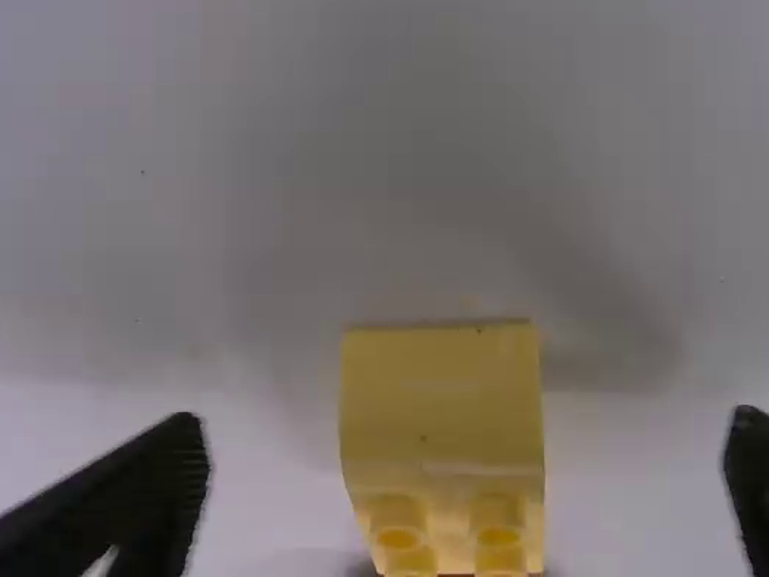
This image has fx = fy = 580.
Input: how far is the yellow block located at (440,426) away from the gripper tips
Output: The distance separating the yellow block located at (440,426) from the fingertips is 0.4 in.
